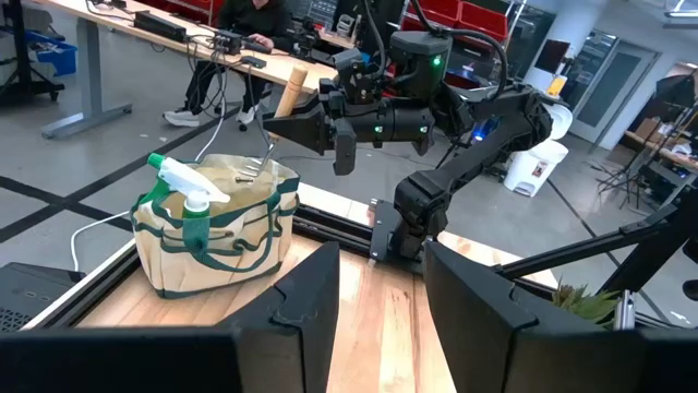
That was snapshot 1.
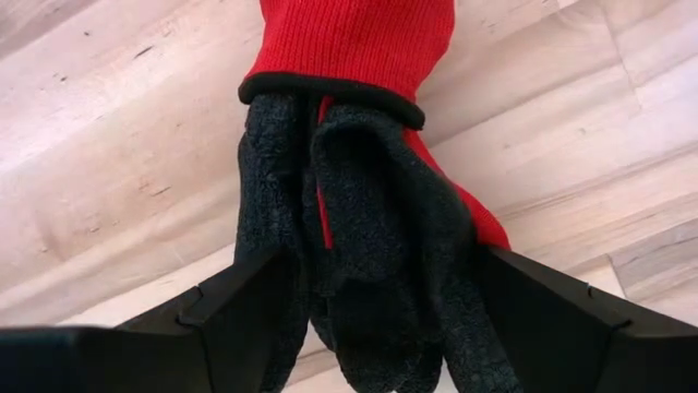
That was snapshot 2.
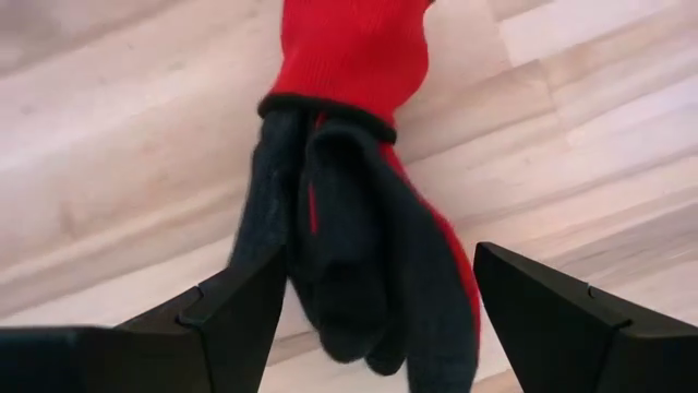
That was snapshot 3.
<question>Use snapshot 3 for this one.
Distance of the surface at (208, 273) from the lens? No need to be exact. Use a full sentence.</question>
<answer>The z-distance from the camera to the surface at (208, 273) is 18 cm.</answer>
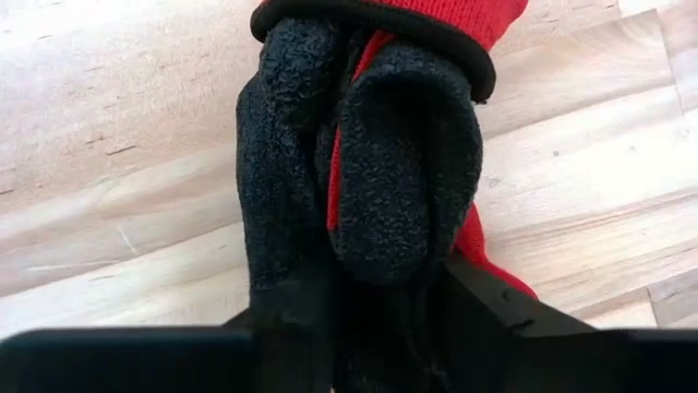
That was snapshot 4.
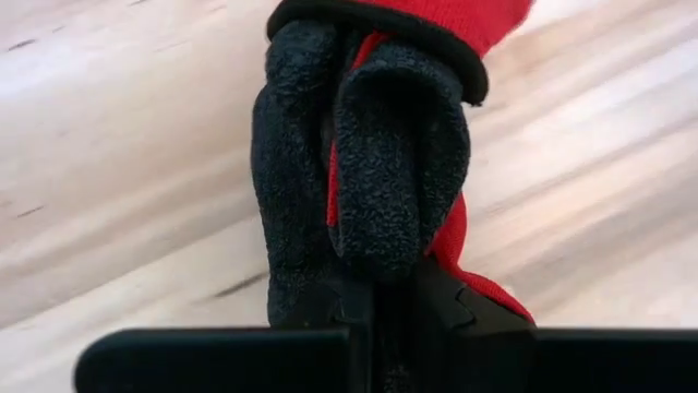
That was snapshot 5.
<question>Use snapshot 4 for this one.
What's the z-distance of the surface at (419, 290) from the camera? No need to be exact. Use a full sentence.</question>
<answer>From where the picture was taken, the surface at (419, 290) is about 9 cm away.</answer>
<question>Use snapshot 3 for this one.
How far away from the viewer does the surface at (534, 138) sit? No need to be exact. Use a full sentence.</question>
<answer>Looking through the camera, the surface at (534, 138) is about 17 cm away.</answer>
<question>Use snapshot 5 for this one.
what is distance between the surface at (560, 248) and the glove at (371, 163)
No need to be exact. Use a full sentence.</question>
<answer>The distance separating the surface at (560, 248) and the glove at (371, 163) is roughly 12 cm.</answer>
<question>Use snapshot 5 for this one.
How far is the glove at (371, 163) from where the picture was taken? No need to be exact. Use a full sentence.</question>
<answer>The camera is separated from the glove at (371, 163) by 8 cm.</answer>
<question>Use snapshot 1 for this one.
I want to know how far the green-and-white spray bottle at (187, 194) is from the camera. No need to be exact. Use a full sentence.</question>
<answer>Along the camera's viewing axis, the green-and-white spray bottle at (187, 194) is 40 cm out.</answer>
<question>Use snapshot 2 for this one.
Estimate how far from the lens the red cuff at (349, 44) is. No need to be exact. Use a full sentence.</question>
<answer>The image puts the red cuff at (349, 44) at a depth of 10 cm.</answer>
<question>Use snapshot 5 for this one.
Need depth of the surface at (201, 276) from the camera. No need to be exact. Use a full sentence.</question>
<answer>From the lens, the surface at (201, 276) is about 13 cm away.</answer>
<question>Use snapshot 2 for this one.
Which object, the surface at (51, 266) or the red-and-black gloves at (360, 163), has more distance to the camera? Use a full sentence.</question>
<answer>Of the two, the surface at (51, 266) and the red-and-black gloves at (360, 163), the farther is the surface at (51, 266).</answer>
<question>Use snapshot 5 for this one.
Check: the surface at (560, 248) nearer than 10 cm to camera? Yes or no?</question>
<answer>no</answer>
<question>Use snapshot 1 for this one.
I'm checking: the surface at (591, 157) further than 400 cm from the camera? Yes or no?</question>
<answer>yes</answer>
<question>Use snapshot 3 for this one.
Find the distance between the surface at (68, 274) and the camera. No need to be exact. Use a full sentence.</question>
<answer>The camera is separated from the surface at (68, 274) by 18 cm.</answer>
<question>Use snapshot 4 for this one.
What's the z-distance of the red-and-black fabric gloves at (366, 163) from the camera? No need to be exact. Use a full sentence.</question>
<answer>The scene depth at the red-and-black fabric gloves at (366, 163) is 7 cm.</answer>
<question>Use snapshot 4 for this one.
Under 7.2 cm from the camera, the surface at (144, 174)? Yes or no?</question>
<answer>no</answer>
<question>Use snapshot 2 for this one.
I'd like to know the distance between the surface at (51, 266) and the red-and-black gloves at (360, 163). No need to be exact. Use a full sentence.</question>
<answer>In the real scene, the surface at (51, 266) and the red-and-black gloves at (360, 163) are separated by 16 cm, point to point.</answer>
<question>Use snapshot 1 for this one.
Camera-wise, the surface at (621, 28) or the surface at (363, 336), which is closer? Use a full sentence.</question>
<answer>Looking at the surface at (621, 28) and the surface at (363, 336), the camera sits closer to the surface at (363, 336).</answer>
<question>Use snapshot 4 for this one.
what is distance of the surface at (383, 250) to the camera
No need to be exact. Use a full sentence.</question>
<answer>Looking through the camera, the surface at (383, 250) is about 8 cm away.</answer>
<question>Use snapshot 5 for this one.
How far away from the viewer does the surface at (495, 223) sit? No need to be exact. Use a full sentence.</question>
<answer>The distance from the camera to the surface at (495, 223) is 15 cm.</answer>
